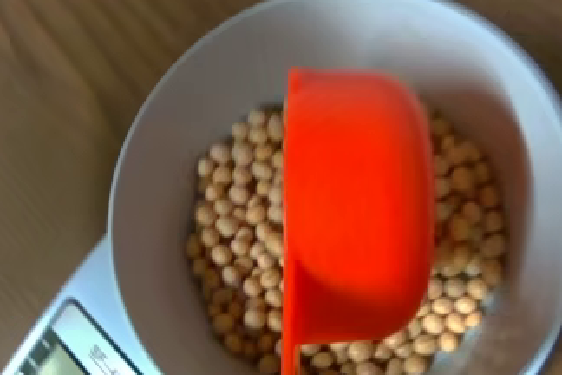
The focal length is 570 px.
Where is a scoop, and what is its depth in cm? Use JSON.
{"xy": [359, 171], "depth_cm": 9.9}
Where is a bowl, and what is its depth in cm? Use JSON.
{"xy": [394, 30], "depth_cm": 15.3}
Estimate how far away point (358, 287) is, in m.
0.099
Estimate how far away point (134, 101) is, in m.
0.263
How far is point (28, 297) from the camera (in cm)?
26.1
